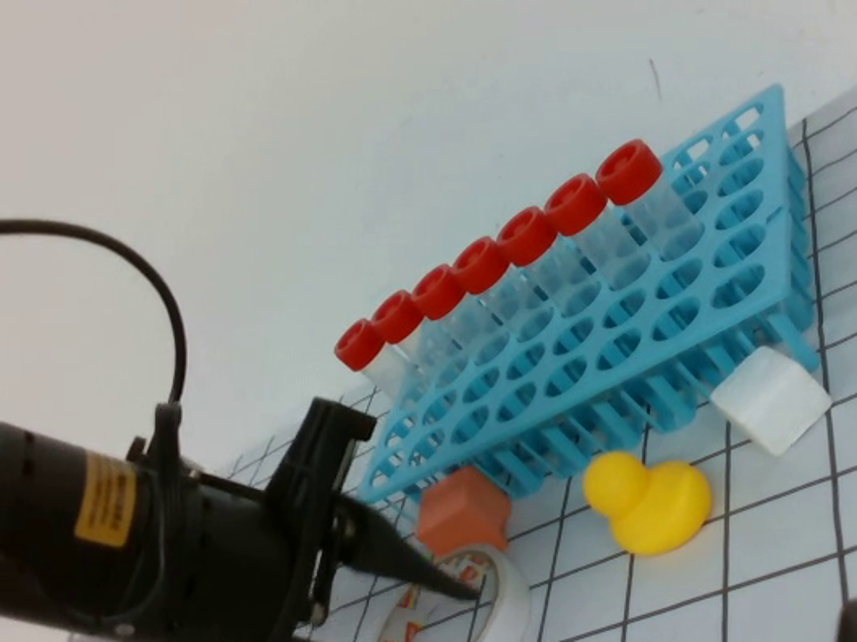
Let me know the length of the test tube at pixel (631, 178). [inches] Answer: 2.3 inches
So how far away from us is the test tube at pixel (631, 178) in this picture, in inches? Answer: 17.2 inches
Measure how far the yellow duck at pixel (655, 508) and the test tube at pixel (631, 178) are from each other. [inches] Answer: 5.9 inches
Please work out how wide the test tube at pixel (631, 178) is. [inches] Answer: 0.9 inches
Could you tell me whether the yellow duck at pixel (655, 508) would fit into a gap 5 inches wide? Answer: yep
